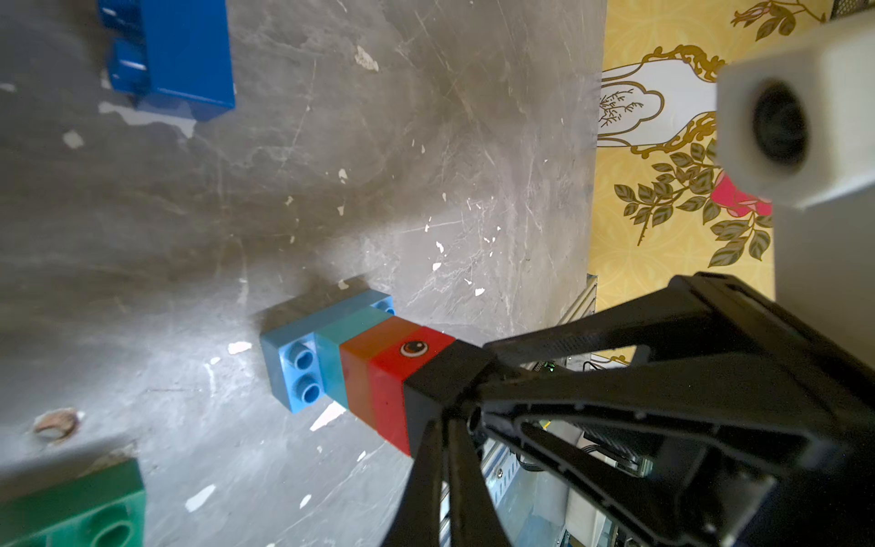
Per the wrist feed, pointing the jaws at the green brick at 89,511 needs a move down.
Laterally, the blue brick at 287,374 lies away from the gripper tips by 7 centimetres left.
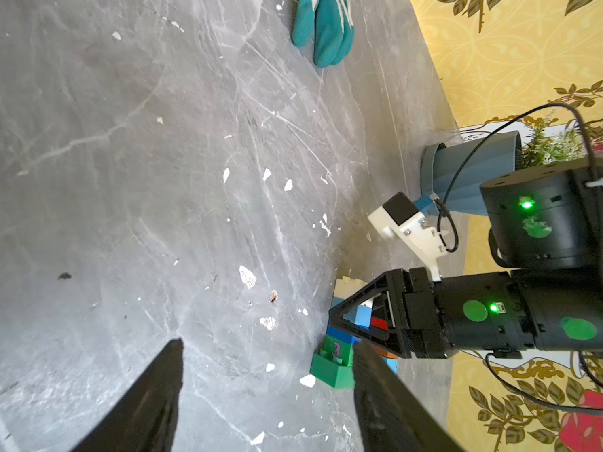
Per the wrist feed, pointing the jaws at the green square lego brick at 335,375 needs a move down.
Laterally, the green square lego brick at 335,375 lies away from the gripper tips by 7 centimetres right.
